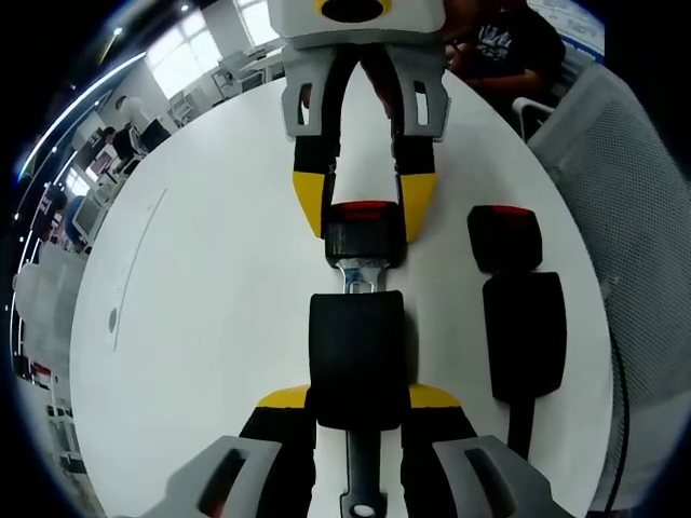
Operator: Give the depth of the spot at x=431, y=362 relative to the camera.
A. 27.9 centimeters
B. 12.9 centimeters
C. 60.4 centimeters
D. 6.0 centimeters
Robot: B
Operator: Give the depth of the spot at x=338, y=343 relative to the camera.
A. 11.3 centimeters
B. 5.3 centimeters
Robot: A
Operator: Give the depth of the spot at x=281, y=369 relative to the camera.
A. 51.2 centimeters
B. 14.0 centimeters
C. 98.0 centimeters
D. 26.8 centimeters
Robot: B
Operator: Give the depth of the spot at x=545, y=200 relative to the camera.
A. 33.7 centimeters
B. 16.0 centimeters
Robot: B
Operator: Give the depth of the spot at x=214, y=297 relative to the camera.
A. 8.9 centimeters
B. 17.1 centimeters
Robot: B
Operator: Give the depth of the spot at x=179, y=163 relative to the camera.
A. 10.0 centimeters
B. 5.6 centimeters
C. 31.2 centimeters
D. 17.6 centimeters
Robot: C
